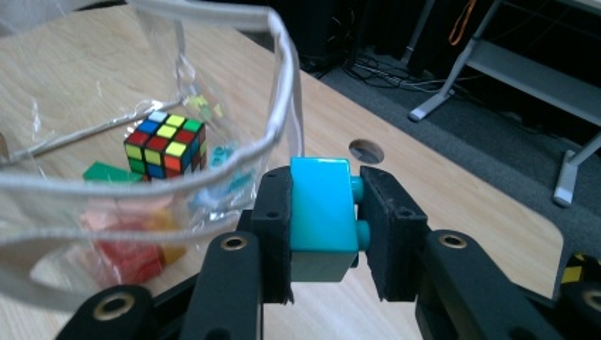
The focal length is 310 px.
- The spot at (x=37, y=138) and the turquoise block at pixel (x=322, y=207): which is further from the camera?
- The spot at (x=37, y=138) lies farther out.
- From the camera, how far is the spot at (x=488, y=162)? (in cm)
- The camera is 155.9 cm from the spot at (x=488, y=162).
- Measure the turquoise block at pixel (x=322, y=207) to the spot at (x=396, y=228), straight line. (in cm)
- Straight line: 2.5 cm.
- Which is closer: the spot at (x=111, y=271), the spot at (x=301, y=29)?
- Looks like the spot at (x=111, y=271).
- Verify: the spot at (x=562, y=165) has smaller depth from the camera than the spot at (x=396, y=228).
- Nope.
- Tell me how far into the scene the spot at (x=309, y=303) sits, measured from the camera. (in cm)
- Depth: 26.7 cm.
